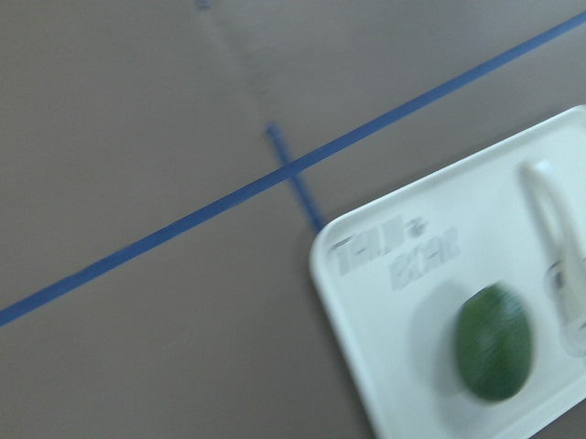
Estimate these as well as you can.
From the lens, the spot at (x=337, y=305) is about 13.0 inches away.
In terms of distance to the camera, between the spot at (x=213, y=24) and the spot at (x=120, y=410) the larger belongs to the spot at (x=213, y=24).
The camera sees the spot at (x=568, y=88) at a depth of 15.8 inches.
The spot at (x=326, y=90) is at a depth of 13.7 inches.
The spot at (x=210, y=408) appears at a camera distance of 12.0 inches.
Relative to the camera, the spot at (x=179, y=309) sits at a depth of 12.1 inches.
